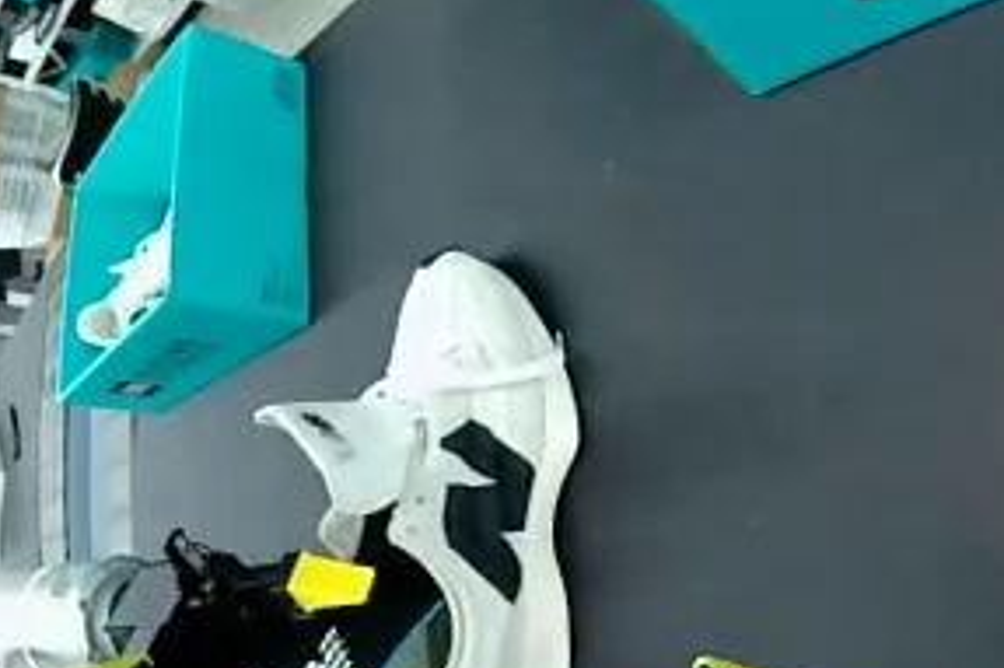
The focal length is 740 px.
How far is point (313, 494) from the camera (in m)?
0.619
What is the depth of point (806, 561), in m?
0.310
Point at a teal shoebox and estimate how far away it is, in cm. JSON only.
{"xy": [204, 155], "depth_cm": 60.3}
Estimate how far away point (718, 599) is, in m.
0.342
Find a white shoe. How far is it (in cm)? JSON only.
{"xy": [453, 459], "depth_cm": 39.2}
